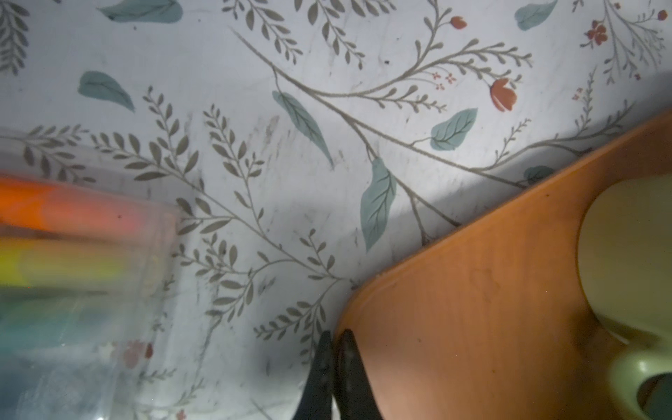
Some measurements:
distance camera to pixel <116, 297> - 8.6 cm
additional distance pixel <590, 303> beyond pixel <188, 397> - 2.3 cm
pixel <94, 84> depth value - 9.8 cm
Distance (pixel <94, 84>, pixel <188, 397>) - 12.6 cm
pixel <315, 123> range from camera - 11.0 cm
